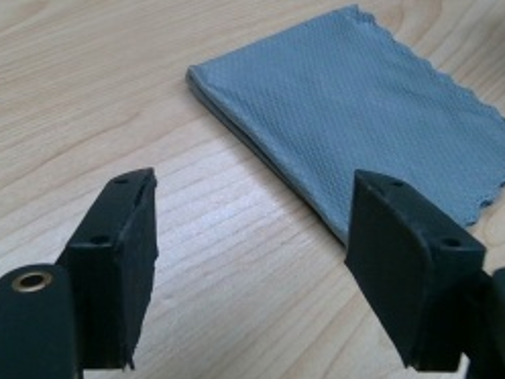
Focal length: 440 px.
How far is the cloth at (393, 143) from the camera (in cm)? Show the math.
Physical span ≈ 12.4 cm
Edges: (277, 34), (475, 219)
Apparent span = √((475 - 277)² + (219 - 34)²) = 271 px
Depth = focal length × physical span / apparent span = 440 × 12.4 / 271 = 20.1 cm
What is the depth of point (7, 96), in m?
0.190
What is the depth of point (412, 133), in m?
0.201
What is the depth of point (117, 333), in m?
0.074
